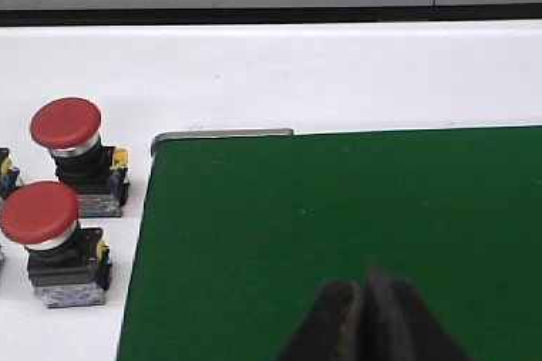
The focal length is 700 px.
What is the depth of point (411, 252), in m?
0.345
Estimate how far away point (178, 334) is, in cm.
31.5
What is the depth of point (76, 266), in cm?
37.3
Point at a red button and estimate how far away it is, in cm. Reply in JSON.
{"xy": [67, 122], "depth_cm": 39.1}
